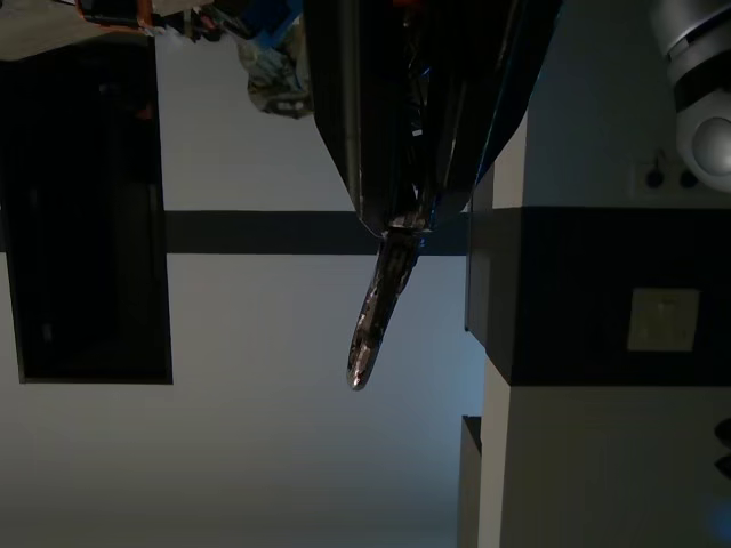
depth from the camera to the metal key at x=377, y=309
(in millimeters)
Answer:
around 96 mm
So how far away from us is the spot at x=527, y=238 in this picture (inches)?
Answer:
around 21.1 in
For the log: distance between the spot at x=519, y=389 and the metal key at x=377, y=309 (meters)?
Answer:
around 0.515 m
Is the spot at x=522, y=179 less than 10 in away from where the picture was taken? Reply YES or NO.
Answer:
NO
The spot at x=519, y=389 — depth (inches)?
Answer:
around 22.0 in
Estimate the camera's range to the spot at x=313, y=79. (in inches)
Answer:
around 2.9 in
